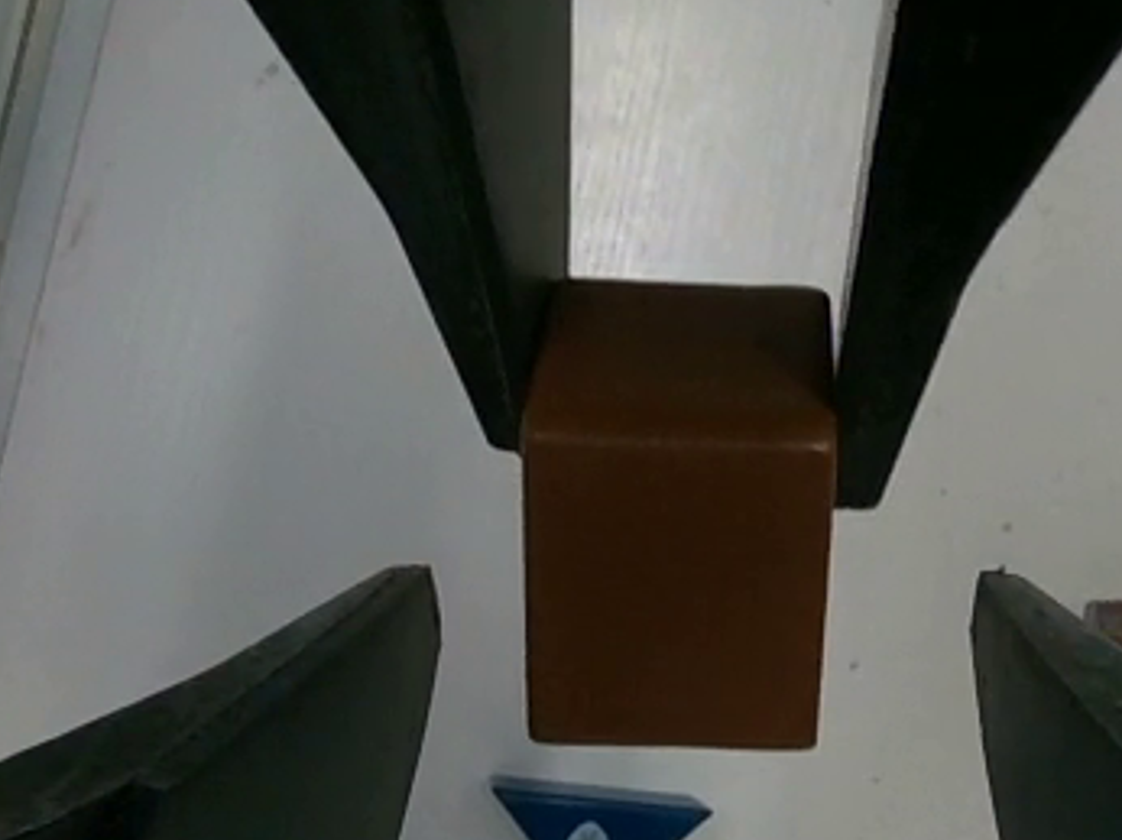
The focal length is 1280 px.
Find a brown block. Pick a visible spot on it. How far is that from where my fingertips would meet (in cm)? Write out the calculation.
Where the fingertips would meet: pixel (698, 602), depth ≈ 14.9 cm
Brown block: pixel (679, 416), depth ≈ 12.1 cm
Forward = object depth - fingertip depth = 12.1 - 14.9 = -2.8 cm
Right of the fingertips ≈ -0.1 cm
Down from the fingertips ≈ -2.1 cm
Straight-line distance = √(forward² + right² + down²) = √((-2.8)² + (-0.1)² + (-2.1)²) = 3.5 cm
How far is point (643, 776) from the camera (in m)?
0.35
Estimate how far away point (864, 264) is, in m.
0.11
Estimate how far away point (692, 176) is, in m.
0.38
